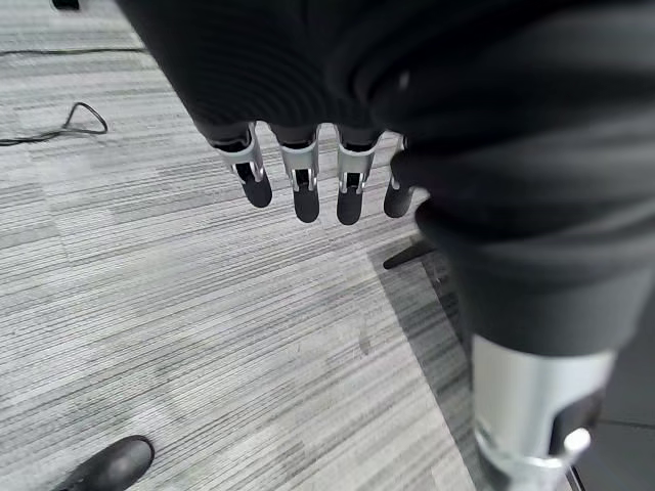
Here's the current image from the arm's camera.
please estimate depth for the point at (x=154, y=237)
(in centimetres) 54.8 cm
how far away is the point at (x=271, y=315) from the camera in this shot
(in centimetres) 59.3 cm
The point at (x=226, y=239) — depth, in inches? 23.6 in
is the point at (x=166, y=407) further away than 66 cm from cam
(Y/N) N
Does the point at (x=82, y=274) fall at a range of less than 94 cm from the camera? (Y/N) Y
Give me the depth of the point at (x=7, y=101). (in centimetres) 51.1 cm
